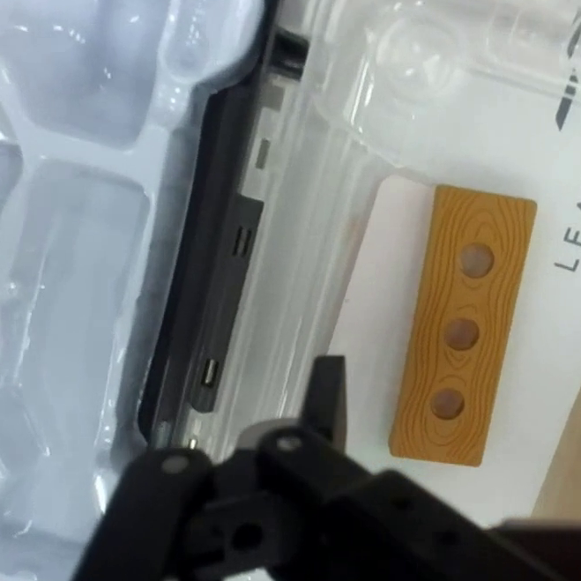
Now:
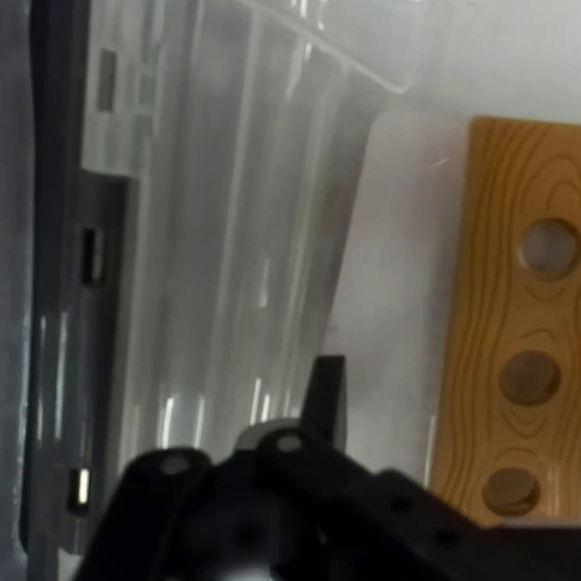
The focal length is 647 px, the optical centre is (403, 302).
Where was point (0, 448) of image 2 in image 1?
[147, 355]
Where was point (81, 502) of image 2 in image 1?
[206, 382]
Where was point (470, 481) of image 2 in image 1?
[423, 395]
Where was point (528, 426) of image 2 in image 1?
[458, 364]
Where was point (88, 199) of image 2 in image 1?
[244, 210]
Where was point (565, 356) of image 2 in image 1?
[482, 323]
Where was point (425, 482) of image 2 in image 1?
[394, 399]
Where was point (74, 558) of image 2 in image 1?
[199, 417]
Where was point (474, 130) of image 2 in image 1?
[438, 191]
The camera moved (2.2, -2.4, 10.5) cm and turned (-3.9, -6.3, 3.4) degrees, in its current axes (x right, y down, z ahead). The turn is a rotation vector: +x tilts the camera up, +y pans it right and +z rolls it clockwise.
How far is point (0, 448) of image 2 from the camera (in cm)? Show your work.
In image 1: (147, 355)
Lens distortion: small
Corrected for the turn = (147, 355) rotated by (3.9, 6.3, -3.4) degrees = (229, 322)
Disparity in x = 229 − 0 = 229 px
Pixels from centre = 229 − 403 = -174 px
Depth = (focal length × move right − pixels from centre × move ahead) ÷ disparity = (647 × 2.2 − (-174) × 10.5) ÷ 229 = (1423.4 − (-1827)) ÷ 229 = 3250.4 ÷ 229 = 14.2 cm
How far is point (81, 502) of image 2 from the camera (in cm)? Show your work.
In image 1: (206, 382)
Lens distortion: small
Corrected for the turn = (206, 382) rotated by (3.9, 6.3, -3.4) degrees = (286, 345)
Disparity in x = 286 − 81 = 205 px
Pixels from centre = 286 − 403 = -117 px
Depth = (focal length × move right − pixels from centre × move ahead) ÷ disparity = (647 × 2.2 − (-117) × 10.5) ÷ 205 = (1423.4 − (-1228.5)) ÷ 205 = 2651.9 ÷ 205 = 12.9 cm
